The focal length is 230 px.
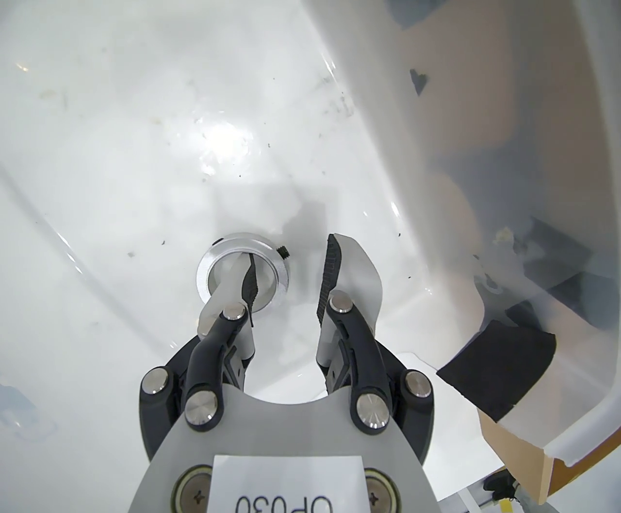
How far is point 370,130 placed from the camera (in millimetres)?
115

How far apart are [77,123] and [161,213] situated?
0.186 ft

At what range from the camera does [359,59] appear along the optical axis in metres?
0.098

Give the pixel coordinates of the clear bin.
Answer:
(144,121)

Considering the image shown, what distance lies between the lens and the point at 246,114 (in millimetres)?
110

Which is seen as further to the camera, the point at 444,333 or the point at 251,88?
the point at 444,333

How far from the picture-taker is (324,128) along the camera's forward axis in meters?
0.115

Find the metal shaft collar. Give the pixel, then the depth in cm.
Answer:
(237,239), 12.7 cm

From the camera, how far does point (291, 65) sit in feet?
0.343

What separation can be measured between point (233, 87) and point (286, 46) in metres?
0.031

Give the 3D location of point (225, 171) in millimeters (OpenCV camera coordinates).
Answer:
(-38, -42, 118)

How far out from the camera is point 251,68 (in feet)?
0.341

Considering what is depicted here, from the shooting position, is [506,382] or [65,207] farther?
[65,207]

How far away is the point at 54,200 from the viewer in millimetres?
116

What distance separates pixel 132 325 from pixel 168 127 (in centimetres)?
11.6

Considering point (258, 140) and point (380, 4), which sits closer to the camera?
point (380, 4)

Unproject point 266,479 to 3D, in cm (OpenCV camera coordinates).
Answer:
(-0.6, 4.7, 4.7)

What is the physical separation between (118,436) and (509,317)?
0.270m

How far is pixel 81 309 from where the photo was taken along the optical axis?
0.136 metres
